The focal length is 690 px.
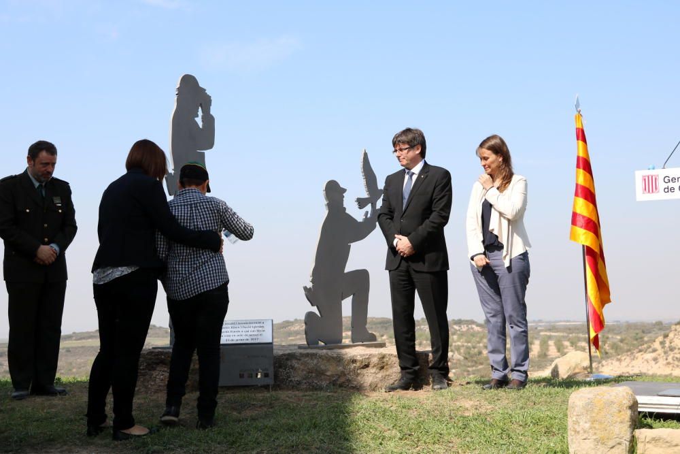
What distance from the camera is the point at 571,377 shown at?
9328 mm

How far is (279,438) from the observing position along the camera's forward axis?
4234mm

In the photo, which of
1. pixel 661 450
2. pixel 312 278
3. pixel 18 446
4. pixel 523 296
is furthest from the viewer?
pixel 312 278

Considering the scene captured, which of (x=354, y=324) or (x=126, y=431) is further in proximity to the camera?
(x=354, y=324)

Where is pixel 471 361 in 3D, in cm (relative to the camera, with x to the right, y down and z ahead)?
(311, 318, 1620)

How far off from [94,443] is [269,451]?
1151 mm

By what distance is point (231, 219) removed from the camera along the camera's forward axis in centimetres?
448

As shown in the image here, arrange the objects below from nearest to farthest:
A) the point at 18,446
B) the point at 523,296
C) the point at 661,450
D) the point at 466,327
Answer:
the point at 661,450 → the point at 18,446 → the point at 523,296 → the point at 466,327

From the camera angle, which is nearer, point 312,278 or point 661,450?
point 661,450

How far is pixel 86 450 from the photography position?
4117 mm

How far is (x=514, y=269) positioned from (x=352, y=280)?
2.09 m

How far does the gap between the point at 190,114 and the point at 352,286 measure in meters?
2.46

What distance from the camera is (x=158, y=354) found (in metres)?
6.12

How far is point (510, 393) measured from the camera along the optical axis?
5312 mm

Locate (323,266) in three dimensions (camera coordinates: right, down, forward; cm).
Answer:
(-17, 41, 710)

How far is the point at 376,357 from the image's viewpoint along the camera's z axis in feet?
20.4

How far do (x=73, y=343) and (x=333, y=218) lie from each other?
18.9 m

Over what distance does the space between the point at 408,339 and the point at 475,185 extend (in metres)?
1.44

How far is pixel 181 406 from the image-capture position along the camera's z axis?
5199 millimetres

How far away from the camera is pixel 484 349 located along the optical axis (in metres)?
18.6

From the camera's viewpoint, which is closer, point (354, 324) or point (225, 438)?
point (225, 438)

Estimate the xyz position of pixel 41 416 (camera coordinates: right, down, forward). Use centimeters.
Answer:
(-223, 141, 511)

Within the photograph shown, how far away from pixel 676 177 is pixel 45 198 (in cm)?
658
